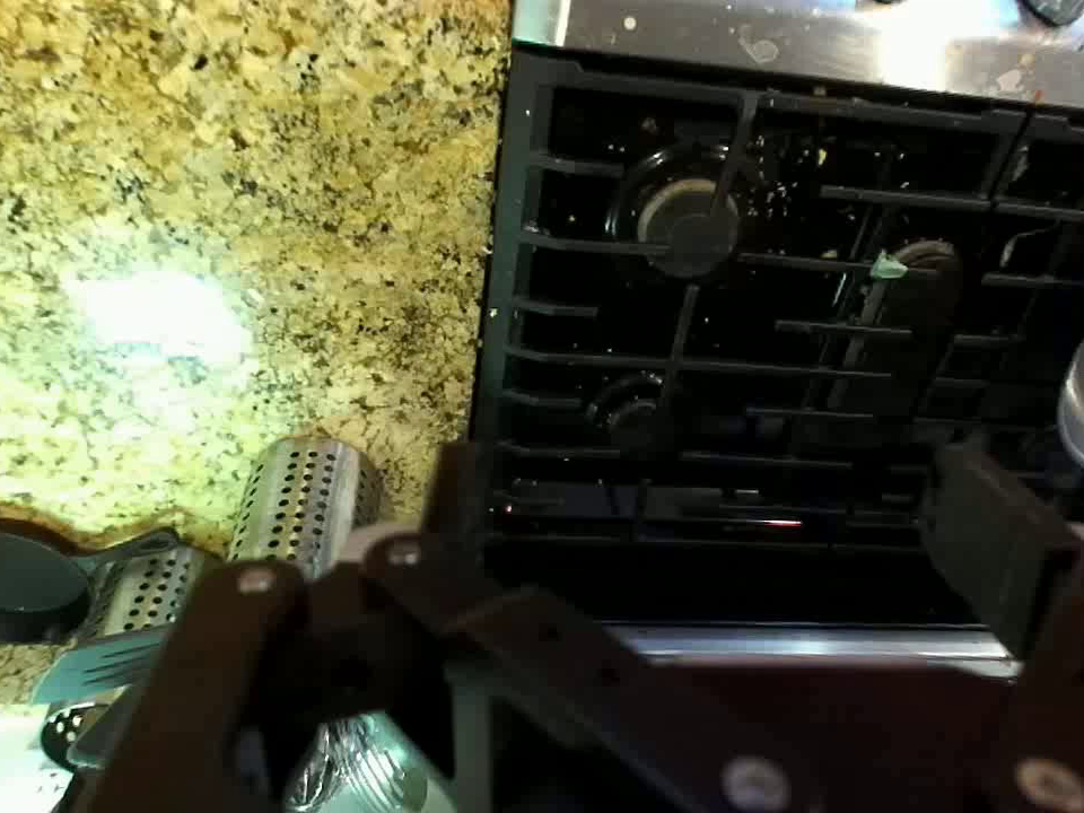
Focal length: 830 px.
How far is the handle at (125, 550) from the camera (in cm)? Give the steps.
Physical span ≈ 9.7 cm
Endpoints: (77, 564), (178, 536)
Apparent span = √((178 - 77)² + (564 - 536)²) = 105 px
Distance from the camera = focal length × physical span / apparent span = 830 × 9.7 / 105 = 76.7 cm
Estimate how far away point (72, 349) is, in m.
0.67
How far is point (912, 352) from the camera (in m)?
0.73
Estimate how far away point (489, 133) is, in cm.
59.9
